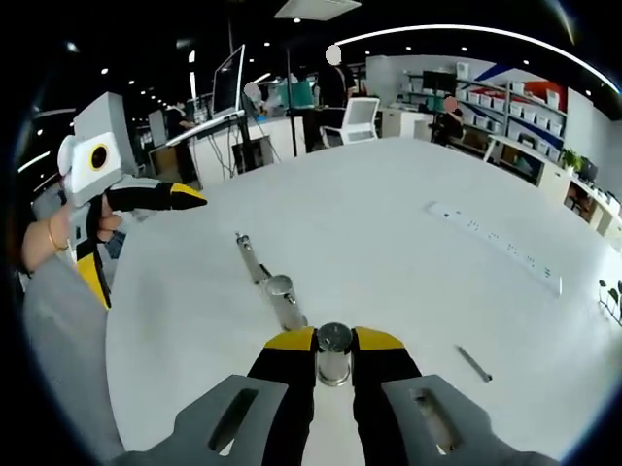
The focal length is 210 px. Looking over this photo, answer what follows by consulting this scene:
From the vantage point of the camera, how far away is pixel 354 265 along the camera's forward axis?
0.240m

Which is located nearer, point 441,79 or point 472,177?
point 472,177

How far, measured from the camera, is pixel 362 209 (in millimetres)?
339

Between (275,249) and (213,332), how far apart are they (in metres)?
0.138

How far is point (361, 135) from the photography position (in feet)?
6.842

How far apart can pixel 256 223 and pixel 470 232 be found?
353 mm

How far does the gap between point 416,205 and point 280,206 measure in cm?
24.7

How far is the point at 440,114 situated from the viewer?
2998 millimetres

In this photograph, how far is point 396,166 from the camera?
0.504 meters

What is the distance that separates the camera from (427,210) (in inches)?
12.87

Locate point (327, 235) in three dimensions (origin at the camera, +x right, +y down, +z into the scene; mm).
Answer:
(4, -1, 288)

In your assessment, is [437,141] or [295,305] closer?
[295,305]

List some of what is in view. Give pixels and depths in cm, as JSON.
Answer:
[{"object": "white power strip", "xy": [497, 242], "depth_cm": 24.7}, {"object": "loose cotter pin", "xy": [473, 363], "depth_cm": 12.4}]

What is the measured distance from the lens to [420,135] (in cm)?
327.5

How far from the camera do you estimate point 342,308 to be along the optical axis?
19.5 centimetres

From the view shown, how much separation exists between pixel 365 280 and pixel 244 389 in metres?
0.186

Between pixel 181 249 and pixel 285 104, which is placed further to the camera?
pixel 285 104

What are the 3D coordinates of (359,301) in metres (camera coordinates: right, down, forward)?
(0.035, 0.066, 0.200)
